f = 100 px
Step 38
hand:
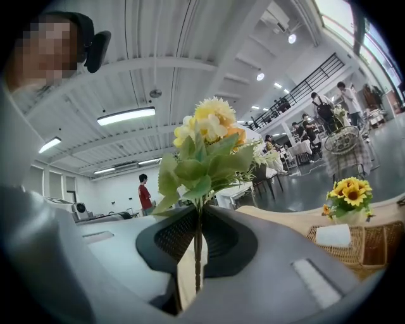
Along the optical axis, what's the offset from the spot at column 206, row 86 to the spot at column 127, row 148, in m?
1.46 metres.

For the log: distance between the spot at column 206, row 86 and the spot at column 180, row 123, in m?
1.50 metres.

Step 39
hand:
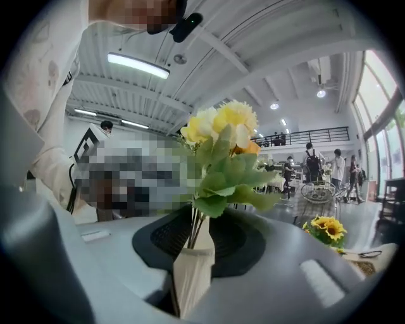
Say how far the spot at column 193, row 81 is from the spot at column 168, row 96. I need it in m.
0.91 metres.

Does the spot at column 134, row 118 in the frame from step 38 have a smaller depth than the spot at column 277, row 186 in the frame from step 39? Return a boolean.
True

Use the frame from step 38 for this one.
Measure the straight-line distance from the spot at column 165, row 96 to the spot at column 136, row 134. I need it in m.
1.43 metres.

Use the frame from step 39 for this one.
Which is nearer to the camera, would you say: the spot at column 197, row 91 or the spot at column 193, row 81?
The spot at column 193, row 81.

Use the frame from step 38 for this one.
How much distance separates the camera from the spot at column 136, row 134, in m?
2.40 metres.

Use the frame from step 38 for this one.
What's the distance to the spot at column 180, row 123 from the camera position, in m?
2.86 metres.

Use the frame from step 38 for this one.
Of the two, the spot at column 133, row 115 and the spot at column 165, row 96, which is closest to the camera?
The spot at column 133, row 115.

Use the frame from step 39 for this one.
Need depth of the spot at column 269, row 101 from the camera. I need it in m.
4.95 metres.

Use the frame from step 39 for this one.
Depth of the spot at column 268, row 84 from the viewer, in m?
3.76 metres.

